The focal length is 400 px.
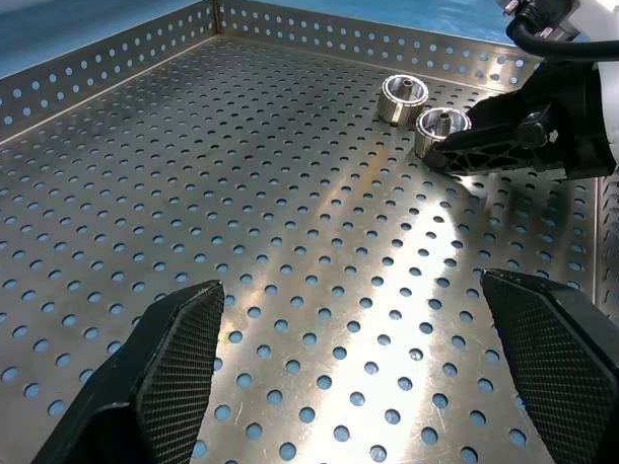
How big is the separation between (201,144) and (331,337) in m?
0.199

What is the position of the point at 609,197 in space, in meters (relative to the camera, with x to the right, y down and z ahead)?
(0.217, -0.025, 0.281)

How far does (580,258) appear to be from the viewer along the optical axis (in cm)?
24.2

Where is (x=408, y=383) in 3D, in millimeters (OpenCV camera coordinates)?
(47, 73, 189)

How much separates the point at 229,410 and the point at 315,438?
0.040 m

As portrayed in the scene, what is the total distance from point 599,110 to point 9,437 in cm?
31.4

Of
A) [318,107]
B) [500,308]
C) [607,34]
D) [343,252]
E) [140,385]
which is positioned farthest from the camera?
[318,107]

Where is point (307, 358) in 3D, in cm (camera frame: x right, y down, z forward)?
(-0.1, 6.2, 19.4)

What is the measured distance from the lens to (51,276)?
0.764ft

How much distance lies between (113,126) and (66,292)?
178 millimetres

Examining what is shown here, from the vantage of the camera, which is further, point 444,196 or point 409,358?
point 444,196

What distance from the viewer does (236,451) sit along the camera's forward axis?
0.536ft

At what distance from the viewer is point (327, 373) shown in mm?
189

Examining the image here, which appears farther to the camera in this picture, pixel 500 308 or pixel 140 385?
pixel 500 308

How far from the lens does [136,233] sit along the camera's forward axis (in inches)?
10.09

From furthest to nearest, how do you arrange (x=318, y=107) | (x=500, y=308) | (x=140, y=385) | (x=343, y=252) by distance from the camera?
(x=318, y=107) > (x=343, y=252) > (x=500, y=308) > (x=140, y=385)

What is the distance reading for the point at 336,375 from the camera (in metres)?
0.188

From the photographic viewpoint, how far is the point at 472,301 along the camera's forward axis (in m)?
0.221

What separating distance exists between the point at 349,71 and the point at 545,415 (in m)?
0.406

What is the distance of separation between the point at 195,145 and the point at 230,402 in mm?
213

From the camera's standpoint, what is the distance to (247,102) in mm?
371

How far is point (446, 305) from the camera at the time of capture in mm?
219

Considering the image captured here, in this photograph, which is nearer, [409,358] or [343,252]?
[409,358]
